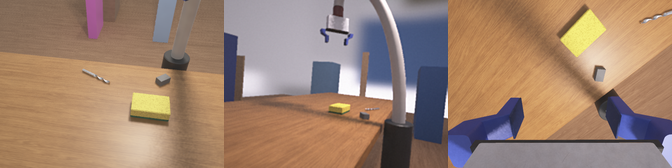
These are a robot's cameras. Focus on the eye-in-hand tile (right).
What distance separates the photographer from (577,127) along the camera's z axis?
1.365 metres

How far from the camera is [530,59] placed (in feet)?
1.316

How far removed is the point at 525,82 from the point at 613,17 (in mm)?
306

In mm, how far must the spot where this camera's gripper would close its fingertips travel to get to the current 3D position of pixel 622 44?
335

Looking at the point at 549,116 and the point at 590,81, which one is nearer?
the point at 590,81

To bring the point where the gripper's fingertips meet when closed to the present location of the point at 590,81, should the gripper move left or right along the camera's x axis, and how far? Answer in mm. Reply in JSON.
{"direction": "right", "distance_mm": 92}

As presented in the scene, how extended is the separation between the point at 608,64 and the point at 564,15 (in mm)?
183

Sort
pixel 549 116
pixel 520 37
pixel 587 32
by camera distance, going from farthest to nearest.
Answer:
pixel 549 116
pixel 520 37
pixel 587 32

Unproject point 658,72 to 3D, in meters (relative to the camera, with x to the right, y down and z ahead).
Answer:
(0.799, -0.089, 1.115)

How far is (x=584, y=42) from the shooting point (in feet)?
1.147

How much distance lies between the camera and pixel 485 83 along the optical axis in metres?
0.435

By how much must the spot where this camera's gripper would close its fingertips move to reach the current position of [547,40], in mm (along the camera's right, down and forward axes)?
(-40, -139, 255)

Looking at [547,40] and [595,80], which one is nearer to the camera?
[547,40]

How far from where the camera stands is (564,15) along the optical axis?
13.84 inches

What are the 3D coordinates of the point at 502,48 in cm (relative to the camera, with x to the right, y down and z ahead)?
(-16.2, -9.9, 38.8)

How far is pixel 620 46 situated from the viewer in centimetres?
38.4

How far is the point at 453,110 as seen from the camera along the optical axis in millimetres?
482

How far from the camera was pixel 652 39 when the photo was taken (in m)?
0.376

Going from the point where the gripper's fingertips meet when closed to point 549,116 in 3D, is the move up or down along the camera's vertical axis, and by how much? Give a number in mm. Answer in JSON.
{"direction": "down", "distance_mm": 93}

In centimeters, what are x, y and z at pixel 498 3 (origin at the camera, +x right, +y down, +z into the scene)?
(-15.1, -19.8, 34.0)

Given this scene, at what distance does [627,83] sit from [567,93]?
0.893 meters

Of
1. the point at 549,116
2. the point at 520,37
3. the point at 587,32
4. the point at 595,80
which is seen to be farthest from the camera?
the point at 549,116

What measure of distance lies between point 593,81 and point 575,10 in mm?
206

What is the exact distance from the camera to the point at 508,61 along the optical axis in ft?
1.327

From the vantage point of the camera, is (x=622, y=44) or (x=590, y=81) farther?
(x=590, y=81)

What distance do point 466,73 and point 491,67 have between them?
8.3 cm

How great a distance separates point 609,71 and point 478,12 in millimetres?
389
